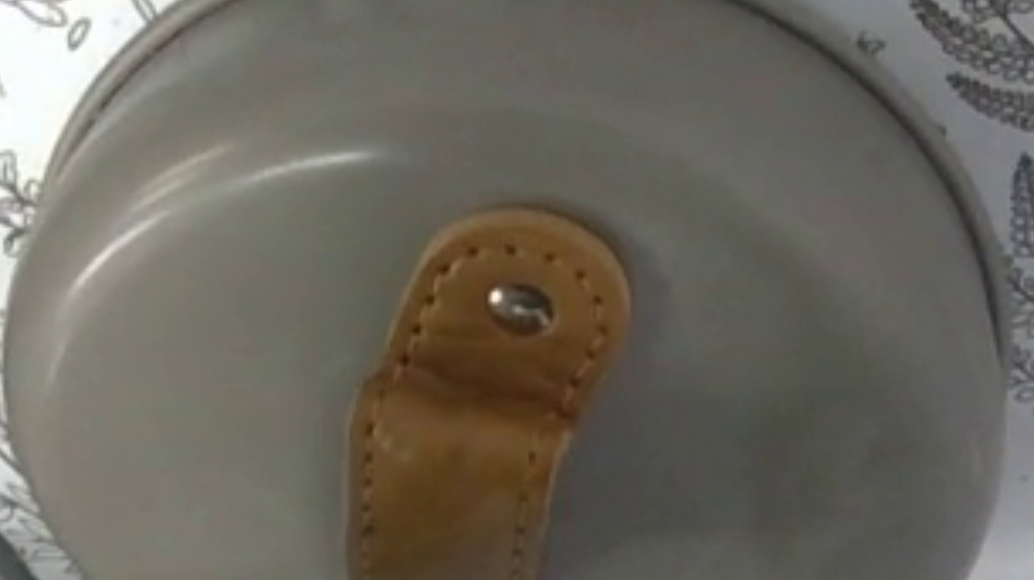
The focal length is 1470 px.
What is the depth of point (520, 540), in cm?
14.5
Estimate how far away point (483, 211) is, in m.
0.13
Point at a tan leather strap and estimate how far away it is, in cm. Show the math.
Location: (513, 313)
Edge pixels: (355, 458), (546, 506)
Apparent size = √((546 - 355)² + (506 - 458)²) = 197 px
Physical size ≈ 1.9 cm
Distance = focal length · physical size / apparent size = 1470 · 1.9 / 197 = 14.2 cm
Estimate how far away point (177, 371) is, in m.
0.14
